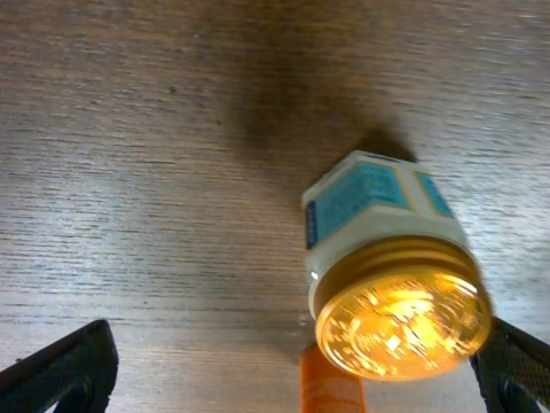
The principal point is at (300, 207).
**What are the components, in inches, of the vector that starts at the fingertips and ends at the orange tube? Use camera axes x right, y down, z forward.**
(0.6, 1.5, 2.1)

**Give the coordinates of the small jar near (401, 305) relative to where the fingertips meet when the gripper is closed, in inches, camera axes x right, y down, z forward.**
(0.9, -0.5, -0.7)

